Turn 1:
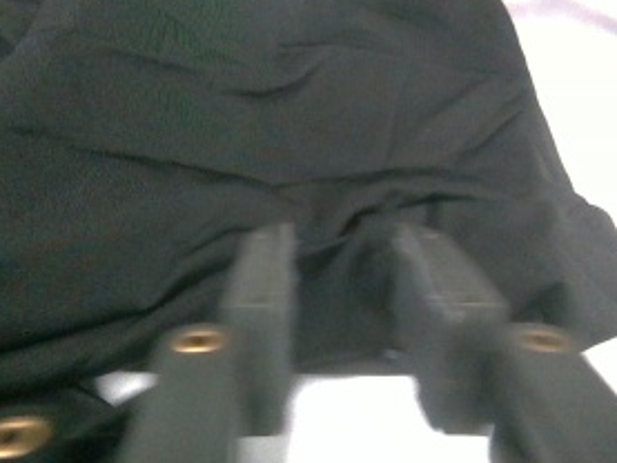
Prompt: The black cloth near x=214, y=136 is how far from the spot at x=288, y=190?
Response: 2.8 cm

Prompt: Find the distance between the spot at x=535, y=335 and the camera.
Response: 7.3 cm

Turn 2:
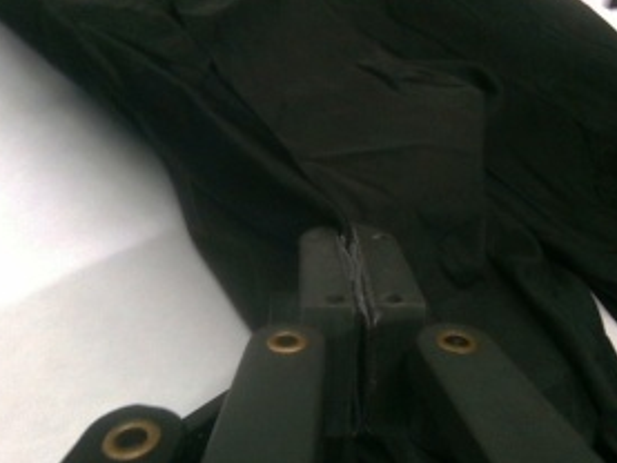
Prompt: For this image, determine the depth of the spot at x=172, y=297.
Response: 13.4 cm

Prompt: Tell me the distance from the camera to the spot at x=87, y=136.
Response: 14.7 cm

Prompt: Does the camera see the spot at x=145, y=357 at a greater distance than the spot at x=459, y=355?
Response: yes

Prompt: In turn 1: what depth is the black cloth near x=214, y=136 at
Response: 14.9 cm

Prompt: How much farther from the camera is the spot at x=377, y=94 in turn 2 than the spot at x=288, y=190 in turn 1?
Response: 4.1 cm

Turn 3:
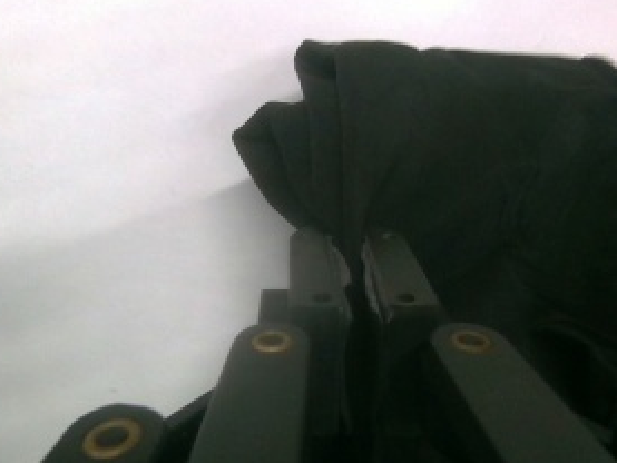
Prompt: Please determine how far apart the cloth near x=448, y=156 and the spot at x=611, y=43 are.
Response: 12.0 cm

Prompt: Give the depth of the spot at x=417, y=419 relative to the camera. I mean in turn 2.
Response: 7.8 cm

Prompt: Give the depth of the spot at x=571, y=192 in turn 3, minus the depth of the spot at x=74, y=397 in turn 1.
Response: 6.5 cm

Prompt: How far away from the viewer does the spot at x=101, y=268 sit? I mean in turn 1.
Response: 10.5 cm

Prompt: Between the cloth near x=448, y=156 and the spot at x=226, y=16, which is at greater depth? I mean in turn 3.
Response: the spot at x=226, y=16

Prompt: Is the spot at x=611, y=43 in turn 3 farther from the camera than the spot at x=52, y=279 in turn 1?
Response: yes

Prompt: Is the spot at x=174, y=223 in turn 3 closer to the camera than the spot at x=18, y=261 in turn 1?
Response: no

